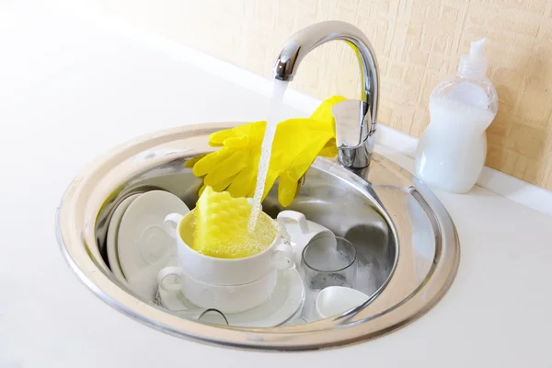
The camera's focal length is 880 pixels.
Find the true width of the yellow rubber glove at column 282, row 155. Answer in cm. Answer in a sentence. To fit around the yellow rubber glove at column 282, row 155, the fingers should spread 12.1 cm.
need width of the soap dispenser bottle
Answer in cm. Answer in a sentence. Edge to edge, the soap dispenser bottle spans 7.3 cm.
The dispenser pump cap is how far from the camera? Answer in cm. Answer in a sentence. In camera coordinates, the dispenser pump cap has a depth of 106.9 cm.
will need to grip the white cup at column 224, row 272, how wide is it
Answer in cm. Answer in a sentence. From the image, the width of the white cup at column 224, row 272 is estimated at 13.8 cm.
